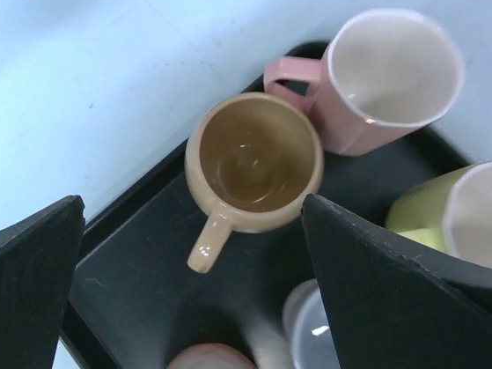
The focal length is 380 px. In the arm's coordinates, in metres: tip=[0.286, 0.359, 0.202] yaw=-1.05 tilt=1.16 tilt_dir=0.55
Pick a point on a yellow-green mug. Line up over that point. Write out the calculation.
Yellow-green mug: pixel (487, 210)
Spot straight below the gripper: (203, 229)
Gap right in the image: about 0.175 m
Gap up in the image: about 0.009 m
Image right, in the arm's axes = (cos(yaw), sin(yaw)) = (cos(-1.05), sin(-1.05)) = (0.498, -0.867)
Image up, in the arm's axes = (-sin(yaw), cos(yaw)) = (0.867, 0.498)
Move = gap right * image right + gap up * image up = 0.175 * (0.498, -0.867) + 0.009 * (0.867, 0.498) = (0.095, -0.147) m
Target = tip + move = (0.286, 0.359) + (0.095, -0.147) = (0.381, 0.212) m
Distance to move = sqrt(0.095^2 + (-0.147)^2) = 0.175 m
Lined up already (within 0.02 m)? 0.175 >= 0.02, so no
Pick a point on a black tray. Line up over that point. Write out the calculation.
Black tray: pixel (151, 298)
Spot straight below the gripper: (203, 229)
Gap right in the image: about -0.047 m
Gap up in the image: about -0.052 m
Image right, in the arm's axes = (cos(yaw), sin(yaw)) = (cos(-1.05), sin(-1.05)) = (0.498, -0.867)
Image up, in the arm's axes = (-sin(yaw), cos(yaw)) = (0.867, 0.498)
Move = gap right * image right + gap up * image up = -0.047 * (0.498, -0.867) + (-0.052) * (0.867, 0.498) = (-0.068, 0.015) m
Target = tip + move = (0.286, 0.359) + (-0.068, 0.015) = (0.218, 0.374) m
Distance to move = sqrt((-0.068)^2 + 0.015^2) = 0.070 m
Lined up already (within 0.02 m)? 0.070 >= 0.02, so no
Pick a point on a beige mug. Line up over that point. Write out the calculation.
Beige mug: pixel (253, 158)
Spot straight below the gripper: (203, 229)
Gap right in the image: about 0.040 m
Gap up in the image: about 0.064 m
Image right, in the arm's axes = (cos(yaw), sin(yaw)) = (cos(-1.05), sin(-1.05)) = (0.498, -0.867)
Image up, in the arm's axes = (-sin(yaw), cos(yaw)) = (0.867, 0.498)
Move = gap right * image right + gap up * image up = 0.040 * (0.498, -0.867) + 0.064 * (0.867, 0.498) = (0.075, -0.003) m
Target = tip + move = (0.286, 0.359) + (0.075, -0.003) = (0.361, 0.356) m
Distance to move = sqrt(0.075^2 + (-0.003)^2) = 0.075 m
Lined up already (within 0.02 m)? 0.075 >= 0.02, so no
